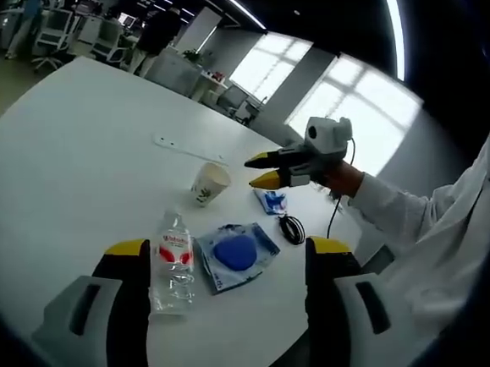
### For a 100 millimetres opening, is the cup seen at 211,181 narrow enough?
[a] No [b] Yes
[b]

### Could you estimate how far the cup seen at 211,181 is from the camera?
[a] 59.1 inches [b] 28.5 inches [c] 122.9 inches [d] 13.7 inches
[d]

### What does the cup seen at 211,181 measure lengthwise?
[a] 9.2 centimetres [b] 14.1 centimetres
[a]

